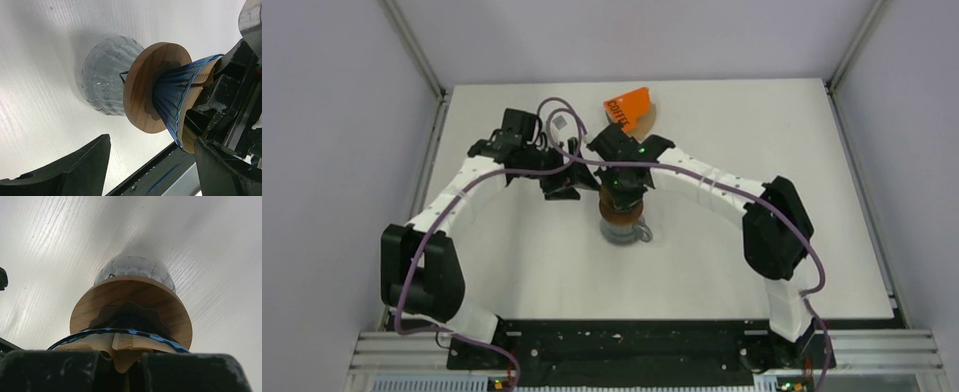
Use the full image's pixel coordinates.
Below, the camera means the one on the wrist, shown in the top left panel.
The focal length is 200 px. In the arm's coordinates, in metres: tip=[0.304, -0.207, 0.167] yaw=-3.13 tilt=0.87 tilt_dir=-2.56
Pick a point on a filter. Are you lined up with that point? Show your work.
Filter: pixel (188, 141)
Where the gripper would land if lowered straight down: (68, 95)
Gap right in the image ≈ 0.041 m
Gap up in the image ≈ -0.016 m
Image right, in the arm's axes = (cos(yaw), sin(yaw)) = (cos(-3.13), sin(-3.13)) = (-1.000, -0.012)
Image up, in the arm's axes = (-sin(yaw), cos(yaw)) = (0.012, -1.000)
Move = gap right × image right + gap up × image up = 0.041 × (-1.000, -0.012) + (-0.016) × (0.012, -1.000) = (-0.041, 0.016) m
New position = tip + move = (0.304, -0.207) + (-0.041, 0.016) = (0.263, -0.191) m
Distance to move = √((-0.041)² + 0.016²) = 0.044 m
Lined up (within 0.02 m)? 0.044 ≥ 0.02, so no
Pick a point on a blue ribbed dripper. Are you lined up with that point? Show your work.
Blue ribbed dripper: pixel (173, 95)
Where the gripper would land if lowered straight down: (68, 95)
Gap right in the image ≈ 0.030 m
Gap up in the image ≈ 0.028 m
Image right, in the arm's axes = (cos(yaw), sin(yaw)) = (cos(-3.13), sin(-3.13)) = (-1.000, -0.012)
Image up, in the arm's axes = (-sin(yaw), cos(yaw)) = (0.012, -1.000)
Move = gap right × image right + gap up × image up = 0.030 × (-1.000, -0.012) + 0.028 × (0.012, -1.000) = (-0.030, -0.028) m
New position = tip + move = (0.304, -0.207) + (-0.030, -0.028) = (0.274, -0.235) m
Distance to move = √((-0.030)² + (-0.028)²) = 0.041 m
Lined up (within 0.02 m)? 0.041 ≥ 0.02, so no
